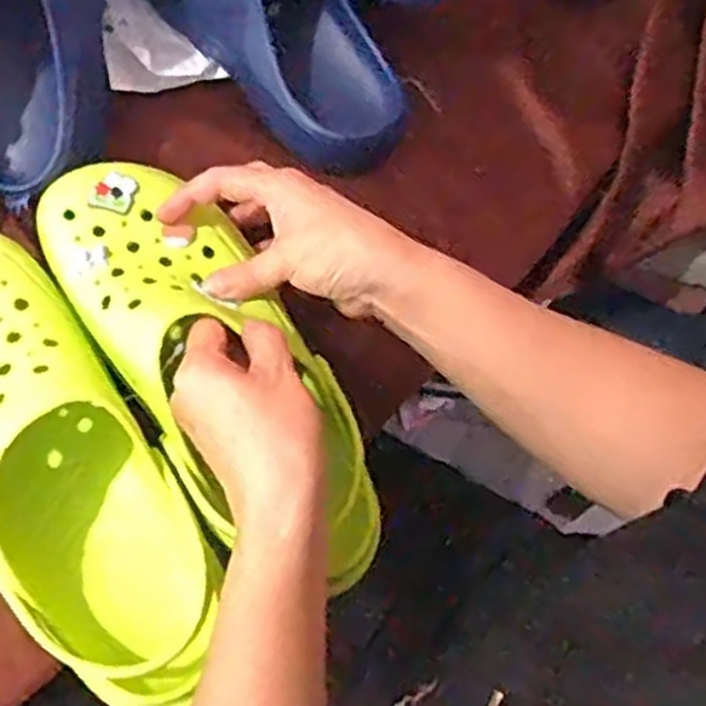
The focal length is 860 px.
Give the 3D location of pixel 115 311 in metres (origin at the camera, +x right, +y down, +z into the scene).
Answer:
(-0.134, -0.023, 0.471)

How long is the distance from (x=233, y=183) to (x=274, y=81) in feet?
0.397

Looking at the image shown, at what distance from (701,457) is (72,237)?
0.370 metres

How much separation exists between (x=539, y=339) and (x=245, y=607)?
0.212 metres

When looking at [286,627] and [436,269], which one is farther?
[436,269]

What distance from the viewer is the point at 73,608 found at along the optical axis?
46.1 cm

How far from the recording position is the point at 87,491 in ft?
1.652

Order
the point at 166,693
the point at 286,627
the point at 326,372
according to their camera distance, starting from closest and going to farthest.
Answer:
the point at 286,627, the point at 166,693, the point at 326,372

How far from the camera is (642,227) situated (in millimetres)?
712

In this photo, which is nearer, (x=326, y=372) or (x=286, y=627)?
(x=286, y=627)

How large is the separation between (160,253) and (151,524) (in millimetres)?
158

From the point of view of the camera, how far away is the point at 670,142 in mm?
668

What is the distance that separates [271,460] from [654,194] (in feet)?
1.431

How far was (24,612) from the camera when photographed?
425mm

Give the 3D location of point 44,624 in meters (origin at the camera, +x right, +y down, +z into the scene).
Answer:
(-0.155, 0.136, 0.430)

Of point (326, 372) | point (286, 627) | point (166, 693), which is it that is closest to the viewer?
point (286, 627)

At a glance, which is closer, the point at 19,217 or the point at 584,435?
the point at 584,435

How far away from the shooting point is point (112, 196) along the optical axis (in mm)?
505

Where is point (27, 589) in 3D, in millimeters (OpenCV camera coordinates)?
(-166, 120, 434)

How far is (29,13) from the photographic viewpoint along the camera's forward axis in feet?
1.798

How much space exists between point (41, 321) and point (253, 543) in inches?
7.22

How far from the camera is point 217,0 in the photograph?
1.913ft

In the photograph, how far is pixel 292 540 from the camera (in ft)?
1.312
